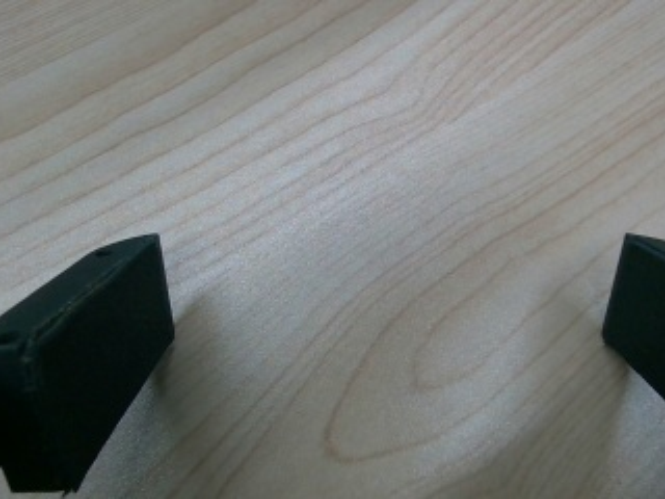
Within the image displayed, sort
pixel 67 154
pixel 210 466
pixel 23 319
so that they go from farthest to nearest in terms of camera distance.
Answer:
pixel 67 154
pixel 210 466
pixel 23 319

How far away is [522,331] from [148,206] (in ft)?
0.231

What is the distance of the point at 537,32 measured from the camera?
102mm

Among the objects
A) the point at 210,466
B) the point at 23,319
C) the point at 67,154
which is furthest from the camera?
the point at 67,154

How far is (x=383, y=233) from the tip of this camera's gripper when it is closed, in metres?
0.033

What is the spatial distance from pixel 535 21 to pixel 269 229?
0.080 metres

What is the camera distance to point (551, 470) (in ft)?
0.214

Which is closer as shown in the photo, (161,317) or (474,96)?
(161,317)

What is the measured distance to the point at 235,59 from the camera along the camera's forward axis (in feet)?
0.330

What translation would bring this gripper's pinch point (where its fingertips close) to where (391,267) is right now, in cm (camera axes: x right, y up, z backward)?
(-0.3, 0.4, 3.4)

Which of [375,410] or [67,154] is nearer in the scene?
[375,410]

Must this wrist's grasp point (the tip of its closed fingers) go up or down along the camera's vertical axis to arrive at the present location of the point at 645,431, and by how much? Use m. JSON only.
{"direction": "down", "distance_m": 0.020}

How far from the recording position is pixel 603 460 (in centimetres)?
6.6

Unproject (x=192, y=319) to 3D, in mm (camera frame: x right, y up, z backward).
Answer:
(-23, -12, -76)

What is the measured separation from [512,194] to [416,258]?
0.076 feet

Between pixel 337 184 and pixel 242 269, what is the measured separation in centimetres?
2.4

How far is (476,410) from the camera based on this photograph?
0.227 feet

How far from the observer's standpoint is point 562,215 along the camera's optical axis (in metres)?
0.082

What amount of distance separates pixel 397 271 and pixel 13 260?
2.68 inches

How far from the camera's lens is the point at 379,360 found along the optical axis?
7.3 cm

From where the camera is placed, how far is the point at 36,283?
0.260 feet

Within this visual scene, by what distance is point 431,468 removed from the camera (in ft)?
0.217

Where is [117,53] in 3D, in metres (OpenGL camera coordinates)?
(-0.048, 0.044, -0.102)

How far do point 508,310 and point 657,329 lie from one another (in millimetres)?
21

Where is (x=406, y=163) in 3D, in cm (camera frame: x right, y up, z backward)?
(1.4, 1.7, -8.8)

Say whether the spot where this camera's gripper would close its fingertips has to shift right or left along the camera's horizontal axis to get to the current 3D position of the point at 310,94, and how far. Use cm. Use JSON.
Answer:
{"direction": "left", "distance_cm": 1.8}
